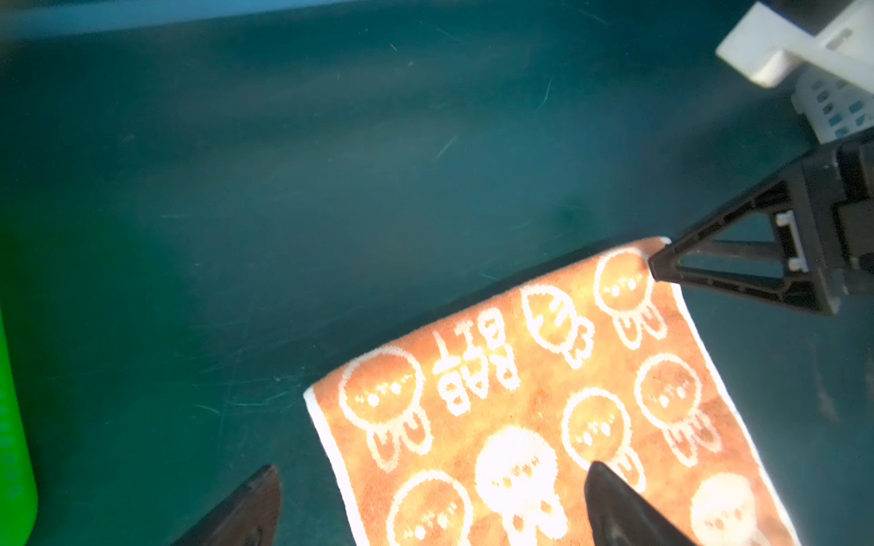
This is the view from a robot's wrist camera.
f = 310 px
Looking down the gripper's axis, the fingertips are behind the towel at pixel x=465, y=423 by 6.9 cm.
To line up with the towel at pixel x=465, y=423, the gripper must shift right.
